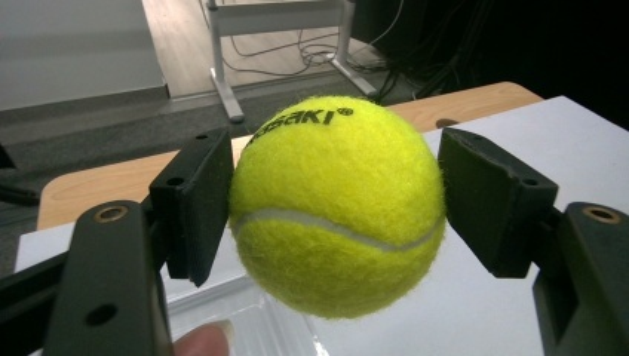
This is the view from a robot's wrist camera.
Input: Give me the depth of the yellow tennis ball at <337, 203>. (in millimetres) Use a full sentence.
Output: In camera coordinates, the yellow tennis ball at <337, 203> has a depth of 78 mm.
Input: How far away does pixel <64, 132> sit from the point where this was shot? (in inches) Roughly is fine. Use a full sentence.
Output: From the lens, pixel <64, 132> is about 56 in away.
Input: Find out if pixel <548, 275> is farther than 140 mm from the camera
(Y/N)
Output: N
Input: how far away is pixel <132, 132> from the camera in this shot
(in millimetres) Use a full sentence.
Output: The estimated depth of pixel <132, 132> from the camera is 1461 mm.
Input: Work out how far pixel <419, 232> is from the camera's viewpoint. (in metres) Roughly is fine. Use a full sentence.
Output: The distance between the lens and pixel <419, 232> is 0.08 m.
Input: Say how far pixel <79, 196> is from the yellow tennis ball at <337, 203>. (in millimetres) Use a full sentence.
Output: A string stretched from pixel <79, 196> to the yellow tennis ball at <337, 203> would measure 384 mm.
